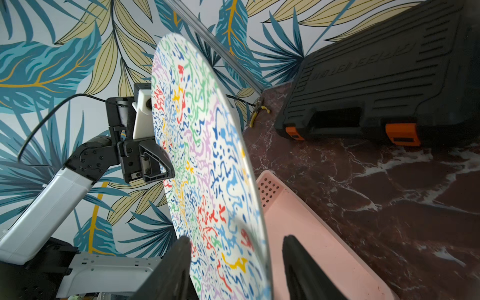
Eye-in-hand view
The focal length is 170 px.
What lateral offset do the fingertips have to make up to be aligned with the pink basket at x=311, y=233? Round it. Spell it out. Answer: sixteen centimetres right
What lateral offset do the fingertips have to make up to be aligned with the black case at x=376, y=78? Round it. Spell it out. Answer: twenty-seven centimetres right
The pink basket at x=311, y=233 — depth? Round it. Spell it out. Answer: thirty-five centimetres
